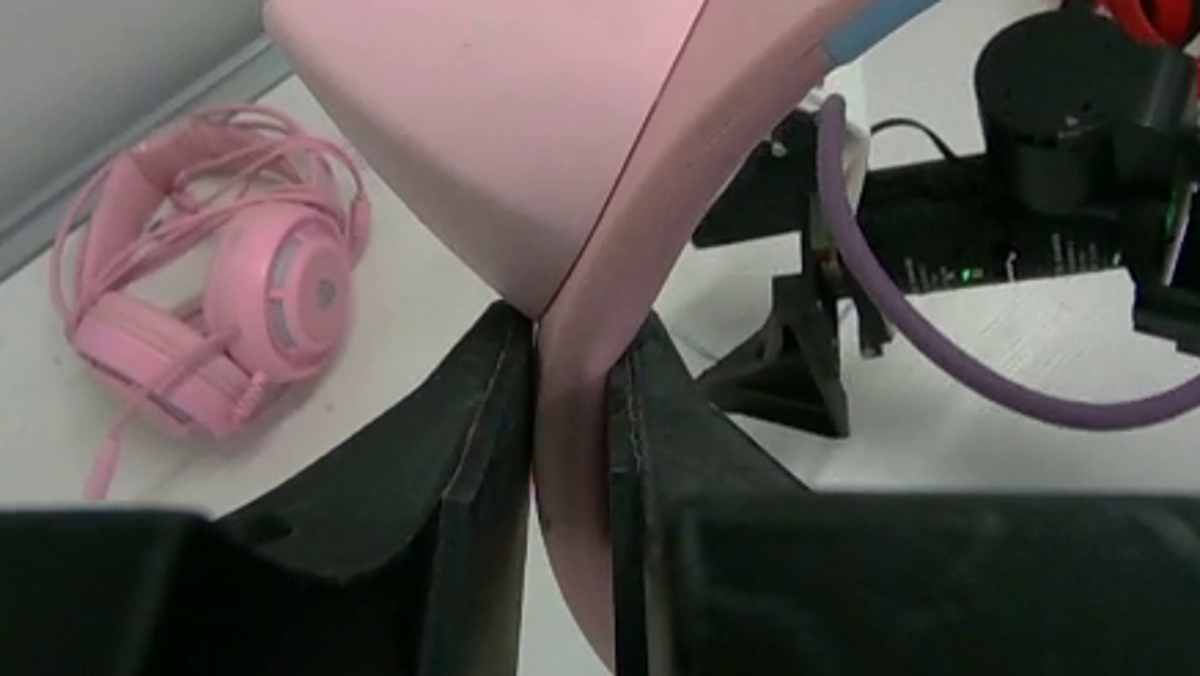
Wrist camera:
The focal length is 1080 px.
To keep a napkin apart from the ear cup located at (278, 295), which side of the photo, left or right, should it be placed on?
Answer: Right.
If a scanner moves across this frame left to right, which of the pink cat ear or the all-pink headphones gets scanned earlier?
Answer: The all-pink headphones.
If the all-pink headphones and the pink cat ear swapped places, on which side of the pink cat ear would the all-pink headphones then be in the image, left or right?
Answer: Right.
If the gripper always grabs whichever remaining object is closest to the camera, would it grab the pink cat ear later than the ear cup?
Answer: No.
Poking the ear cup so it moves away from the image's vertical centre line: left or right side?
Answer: Right.
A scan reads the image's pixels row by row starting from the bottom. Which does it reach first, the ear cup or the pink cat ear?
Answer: The ear cup.
